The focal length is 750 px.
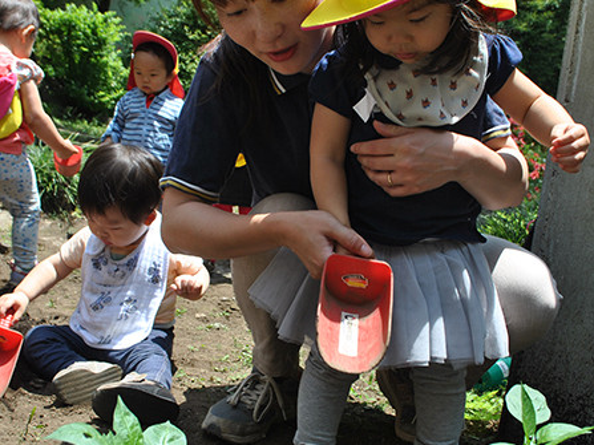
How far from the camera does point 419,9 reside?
153 cm

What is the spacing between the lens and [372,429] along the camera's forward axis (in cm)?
220

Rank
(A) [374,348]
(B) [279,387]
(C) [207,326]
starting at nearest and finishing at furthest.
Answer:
(A) [374,348] < (B) [279,387] < (C) [207,326]

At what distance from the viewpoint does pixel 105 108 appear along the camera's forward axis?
967 cm

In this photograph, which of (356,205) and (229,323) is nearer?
(356,205)

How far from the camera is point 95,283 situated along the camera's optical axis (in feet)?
8.47

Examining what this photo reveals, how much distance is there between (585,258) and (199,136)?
105 cm

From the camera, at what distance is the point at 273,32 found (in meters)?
1.70

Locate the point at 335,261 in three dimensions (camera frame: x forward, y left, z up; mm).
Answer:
(1601, -82, -82)

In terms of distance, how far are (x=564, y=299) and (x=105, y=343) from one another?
146cm

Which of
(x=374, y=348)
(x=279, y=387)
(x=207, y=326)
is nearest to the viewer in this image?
(x=374, y=348)

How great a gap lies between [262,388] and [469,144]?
96 centimetres

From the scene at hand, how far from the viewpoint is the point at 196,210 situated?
1872mm

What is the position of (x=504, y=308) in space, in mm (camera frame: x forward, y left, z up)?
(1853, -510, -213)

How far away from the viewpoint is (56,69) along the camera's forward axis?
9.64 metres

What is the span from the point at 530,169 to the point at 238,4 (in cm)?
512

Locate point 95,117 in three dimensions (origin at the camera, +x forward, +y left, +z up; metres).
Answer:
(9.63, 2.60, 1.35)

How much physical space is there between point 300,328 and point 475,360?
412 millimetres

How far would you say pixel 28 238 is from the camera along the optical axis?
3.69 meters

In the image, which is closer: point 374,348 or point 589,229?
point 374,348

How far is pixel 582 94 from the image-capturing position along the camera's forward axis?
1.97 m

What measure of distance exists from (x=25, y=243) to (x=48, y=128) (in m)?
0.58

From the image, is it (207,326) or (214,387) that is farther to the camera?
(207,326)
